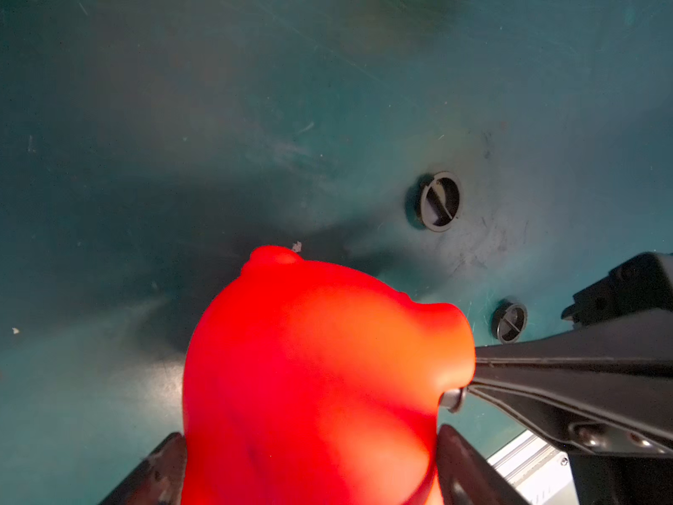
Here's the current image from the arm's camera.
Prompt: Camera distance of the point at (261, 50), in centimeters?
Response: about 13.0 cm

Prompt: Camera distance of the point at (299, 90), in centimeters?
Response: about 14.2 cm

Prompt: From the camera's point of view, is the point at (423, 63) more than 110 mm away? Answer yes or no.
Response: yes

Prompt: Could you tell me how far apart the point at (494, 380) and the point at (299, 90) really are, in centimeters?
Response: about 15.8 cm

